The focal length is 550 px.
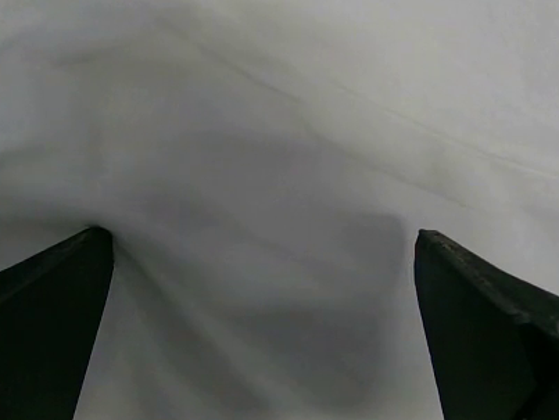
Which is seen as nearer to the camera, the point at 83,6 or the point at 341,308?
the point at 83,6

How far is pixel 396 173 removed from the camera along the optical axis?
0.16 meters

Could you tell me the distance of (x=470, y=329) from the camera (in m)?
0.10

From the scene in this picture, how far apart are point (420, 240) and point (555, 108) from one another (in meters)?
0.06

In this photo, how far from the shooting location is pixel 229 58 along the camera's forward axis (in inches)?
5.62

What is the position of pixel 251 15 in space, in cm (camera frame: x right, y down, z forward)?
(-0.7, -5.1, 14.0)

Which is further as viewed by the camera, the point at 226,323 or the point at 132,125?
the point at 226,323

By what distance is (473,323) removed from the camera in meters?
0.10

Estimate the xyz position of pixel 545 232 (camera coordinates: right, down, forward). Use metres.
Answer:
(0.084, 0.007, 0.171)

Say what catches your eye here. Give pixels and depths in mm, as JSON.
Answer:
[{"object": "white cloth", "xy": [304, 50], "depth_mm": 145}]

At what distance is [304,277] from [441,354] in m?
0.05

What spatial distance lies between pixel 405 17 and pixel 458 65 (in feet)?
0.07

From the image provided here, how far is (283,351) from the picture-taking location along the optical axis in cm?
17.0

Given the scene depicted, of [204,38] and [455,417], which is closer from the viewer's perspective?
[455,417]

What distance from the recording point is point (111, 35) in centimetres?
13.7

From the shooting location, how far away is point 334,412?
0.18m

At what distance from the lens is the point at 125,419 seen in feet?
0.56

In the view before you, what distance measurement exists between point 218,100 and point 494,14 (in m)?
0.08
